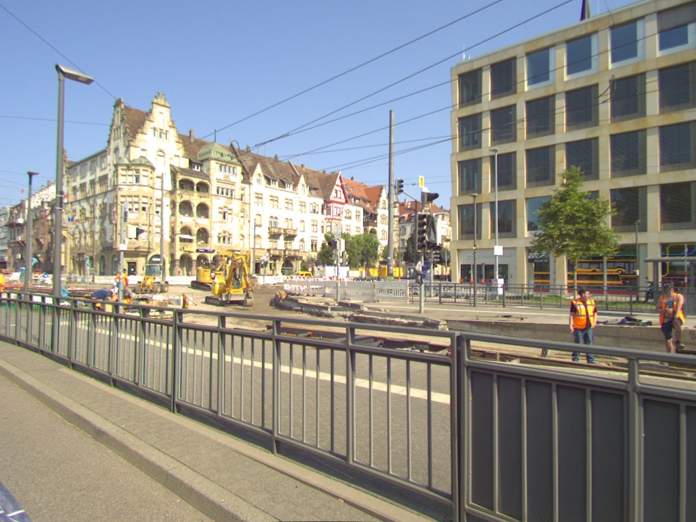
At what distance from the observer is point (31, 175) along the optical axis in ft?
46.4

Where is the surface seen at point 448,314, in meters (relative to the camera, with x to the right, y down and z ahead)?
(3.50, 1.82, 15.41)

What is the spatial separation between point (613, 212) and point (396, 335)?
17.6 metres

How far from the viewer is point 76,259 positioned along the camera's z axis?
66193 mm

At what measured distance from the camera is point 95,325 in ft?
37.8

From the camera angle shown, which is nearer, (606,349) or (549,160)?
(606,349)

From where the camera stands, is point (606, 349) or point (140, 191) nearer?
point (606, 349)

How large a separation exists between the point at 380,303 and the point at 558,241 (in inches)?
498

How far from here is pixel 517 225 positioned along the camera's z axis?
34615 millimetres

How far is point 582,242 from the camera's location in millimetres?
25202

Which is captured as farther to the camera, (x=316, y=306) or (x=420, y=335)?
(x=316, y=306)

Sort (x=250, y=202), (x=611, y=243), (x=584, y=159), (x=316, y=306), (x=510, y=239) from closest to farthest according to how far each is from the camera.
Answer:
(x=316, y=306) → (x=611, y=243) → (x=584, y=159) → (x=510, y=239) → (x=250, y=202)

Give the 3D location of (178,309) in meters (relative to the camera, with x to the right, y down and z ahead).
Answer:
(-9.39, 2.63, 23.56)

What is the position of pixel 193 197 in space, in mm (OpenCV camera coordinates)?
(-21833, -8666, 60148)

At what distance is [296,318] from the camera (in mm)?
19430

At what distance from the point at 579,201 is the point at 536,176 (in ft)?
29.8

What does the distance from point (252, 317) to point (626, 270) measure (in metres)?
25.5

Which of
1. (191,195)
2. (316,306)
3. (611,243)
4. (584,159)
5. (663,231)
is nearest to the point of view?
(316,306)

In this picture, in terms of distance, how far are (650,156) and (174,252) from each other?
5213 cm

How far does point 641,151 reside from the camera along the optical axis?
98.3 feet

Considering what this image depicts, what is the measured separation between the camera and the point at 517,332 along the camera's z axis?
1280 centimetres

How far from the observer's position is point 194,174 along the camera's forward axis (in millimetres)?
61192

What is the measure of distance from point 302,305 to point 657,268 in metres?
19.2
